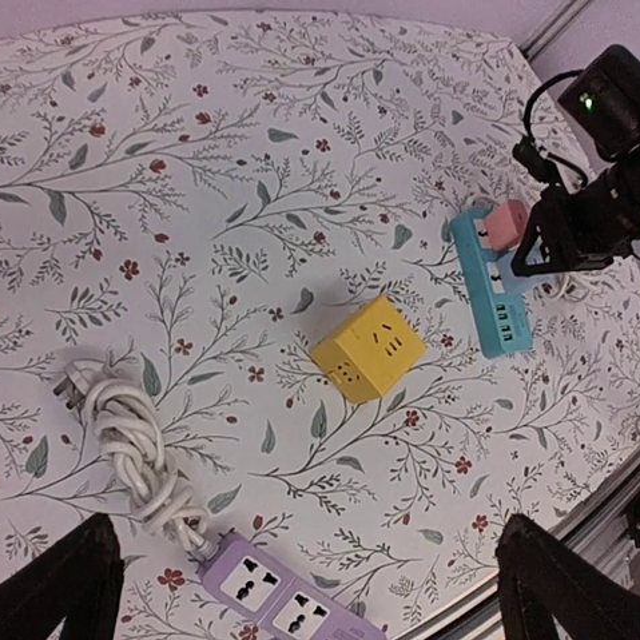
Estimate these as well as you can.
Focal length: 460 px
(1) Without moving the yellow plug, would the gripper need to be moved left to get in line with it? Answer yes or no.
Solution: no
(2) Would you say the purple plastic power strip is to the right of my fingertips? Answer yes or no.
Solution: no
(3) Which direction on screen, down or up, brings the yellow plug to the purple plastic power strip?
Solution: down
